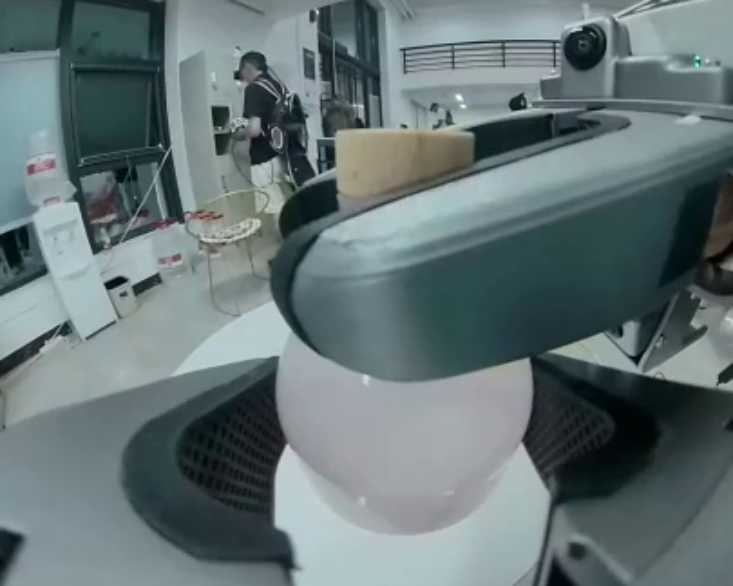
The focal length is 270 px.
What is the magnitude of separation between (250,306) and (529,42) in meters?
8.878

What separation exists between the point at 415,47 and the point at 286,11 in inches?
219.03

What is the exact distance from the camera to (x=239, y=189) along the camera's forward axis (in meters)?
2.282

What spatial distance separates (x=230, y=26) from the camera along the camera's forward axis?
191.0 cm

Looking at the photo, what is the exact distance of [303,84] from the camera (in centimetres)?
316.4

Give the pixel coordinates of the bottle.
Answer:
(404, 434)

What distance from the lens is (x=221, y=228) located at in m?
2.138

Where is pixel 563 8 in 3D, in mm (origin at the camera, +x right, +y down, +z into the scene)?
(5246, -7461, 3560)

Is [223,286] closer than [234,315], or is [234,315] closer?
[234,315]

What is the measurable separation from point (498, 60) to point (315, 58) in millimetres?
5593

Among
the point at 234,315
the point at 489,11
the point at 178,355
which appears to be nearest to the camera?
the point at 178,355

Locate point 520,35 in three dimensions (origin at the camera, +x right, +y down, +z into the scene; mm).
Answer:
(4076, -6824, 4492)

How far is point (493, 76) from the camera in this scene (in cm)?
546.1

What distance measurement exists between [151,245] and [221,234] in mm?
1003

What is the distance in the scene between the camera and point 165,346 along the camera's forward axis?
146.6cm

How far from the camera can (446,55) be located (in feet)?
18.102

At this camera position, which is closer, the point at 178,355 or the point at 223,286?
the point at 178,355

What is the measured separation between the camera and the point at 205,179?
2.136 meters
